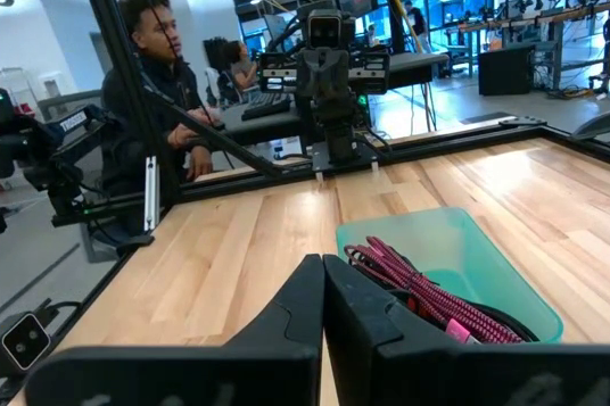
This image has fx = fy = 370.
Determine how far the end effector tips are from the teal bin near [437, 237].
36.3 centimetres

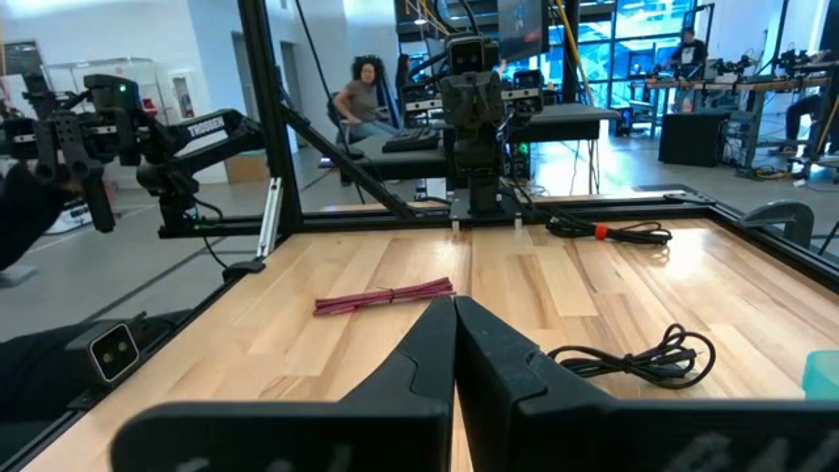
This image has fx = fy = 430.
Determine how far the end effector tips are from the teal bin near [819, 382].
27.9 centimetres

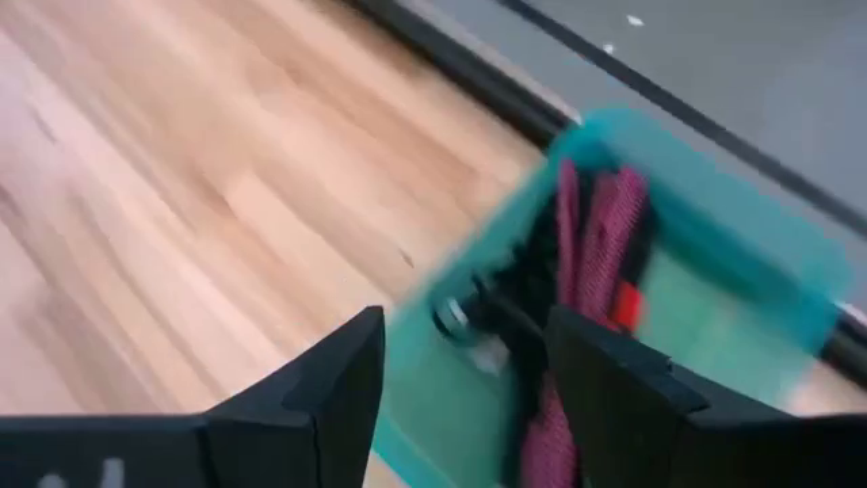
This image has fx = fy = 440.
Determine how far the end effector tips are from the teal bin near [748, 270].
19.6 centimetres

